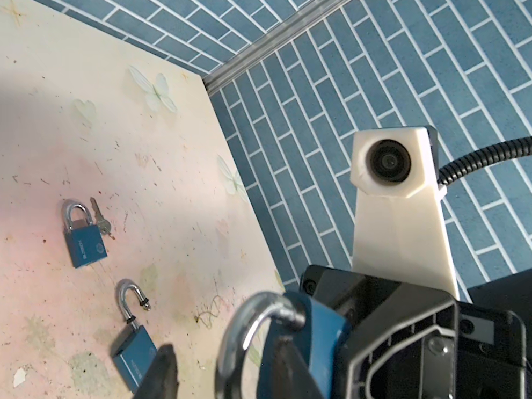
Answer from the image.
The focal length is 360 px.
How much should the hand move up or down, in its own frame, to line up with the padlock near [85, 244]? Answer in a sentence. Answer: Move the gripper 15.8 centimetres down.
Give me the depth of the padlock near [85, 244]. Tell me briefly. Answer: 36.7 centimetres, roughly.
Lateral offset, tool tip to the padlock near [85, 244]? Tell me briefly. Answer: About 13.7 centimetres left.
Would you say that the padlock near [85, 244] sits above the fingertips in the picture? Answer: Yes.
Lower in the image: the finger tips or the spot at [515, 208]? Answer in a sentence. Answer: The finger tips are lower in the image.
